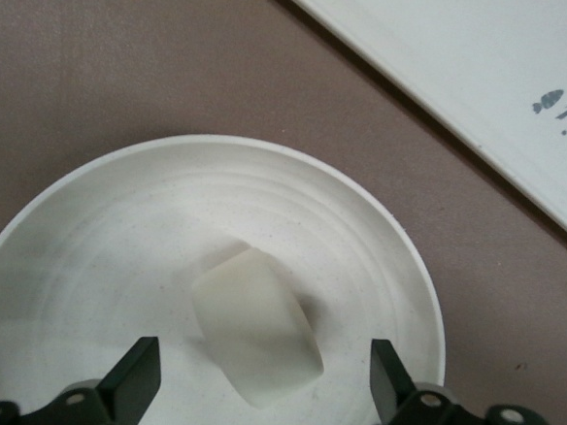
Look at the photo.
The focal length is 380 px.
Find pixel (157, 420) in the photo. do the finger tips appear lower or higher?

Higher

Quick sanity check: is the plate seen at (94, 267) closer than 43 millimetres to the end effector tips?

No

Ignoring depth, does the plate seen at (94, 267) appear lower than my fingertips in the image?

No

